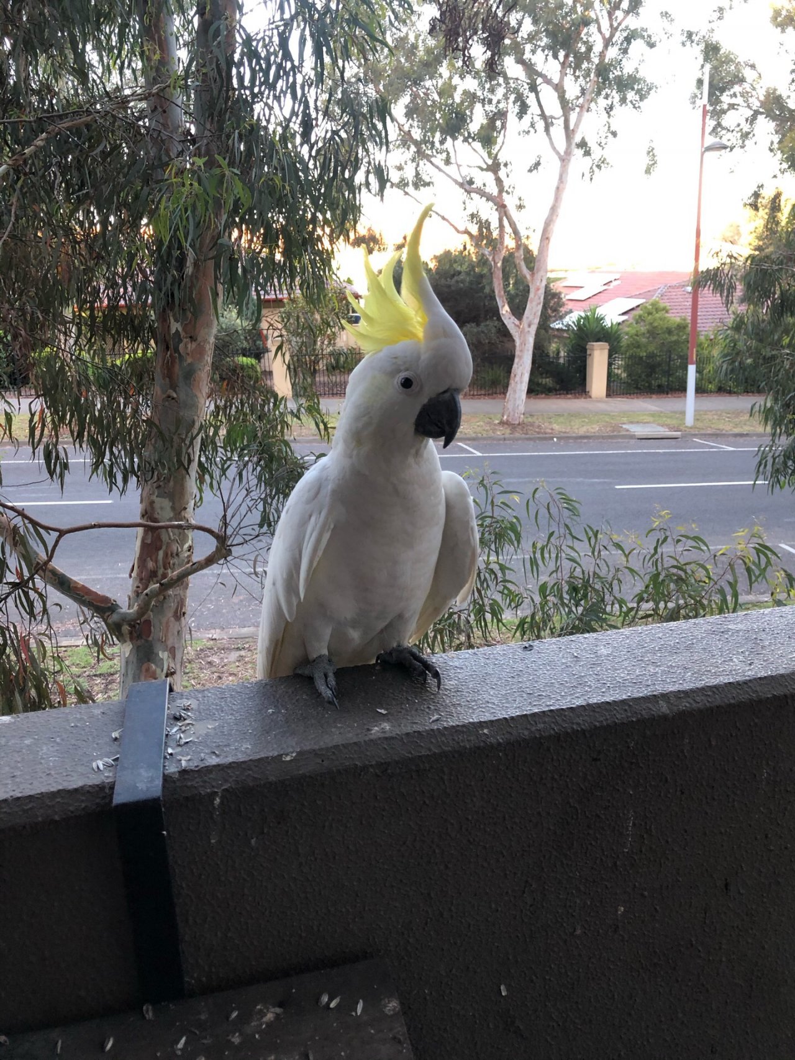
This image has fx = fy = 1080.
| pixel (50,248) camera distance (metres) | 1.329 |
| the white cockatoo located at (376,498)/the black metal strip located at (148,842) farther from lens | white cockatoo |
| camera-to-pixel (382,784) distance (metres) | 0.760 |
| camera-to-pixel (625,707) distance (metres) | 0.796 |
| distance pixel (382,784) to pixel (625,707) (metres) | 0.189 |
